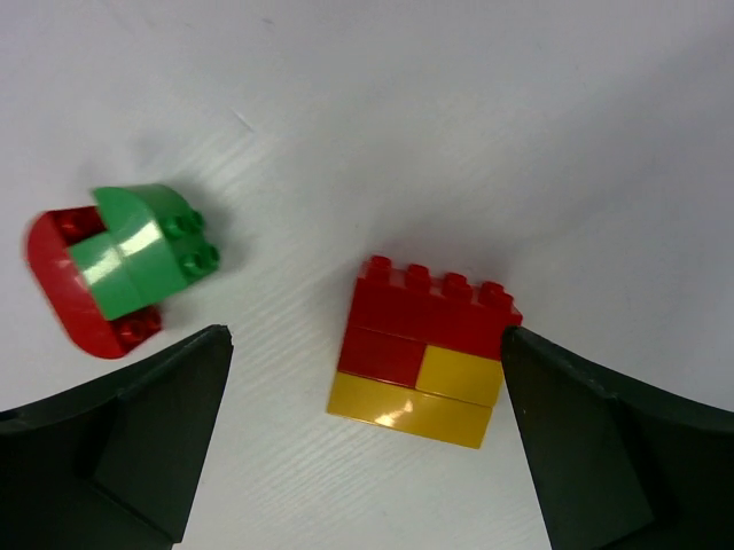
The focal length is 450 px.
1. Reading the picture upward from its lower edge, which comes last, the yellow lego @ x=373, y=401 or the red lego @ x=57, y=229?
the red lego
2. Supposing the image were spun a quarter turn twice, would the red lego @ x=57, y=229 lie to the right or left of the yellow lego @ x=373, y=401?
right
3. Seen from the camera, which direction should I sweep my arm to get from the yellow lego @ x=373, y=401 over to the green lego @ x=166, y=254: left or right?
left
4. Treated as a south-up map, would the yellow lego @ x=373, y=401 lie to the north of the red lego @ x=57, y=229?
yes
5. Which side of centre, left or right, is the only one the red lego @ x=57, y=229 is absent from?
right
